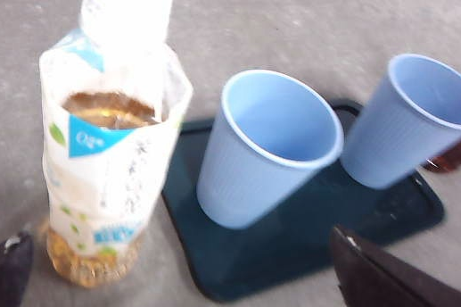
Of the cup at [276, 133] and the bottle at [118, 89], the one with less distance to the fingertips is the bottle.
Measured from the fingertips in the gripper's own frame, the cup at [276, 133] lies 7.2 cm right, 3.3 cm down and 19.4 cm forward.
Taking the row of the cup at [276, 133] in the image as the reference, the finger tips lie below it.
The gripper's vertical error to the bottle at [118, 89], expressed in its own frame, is 3.5 cm up.
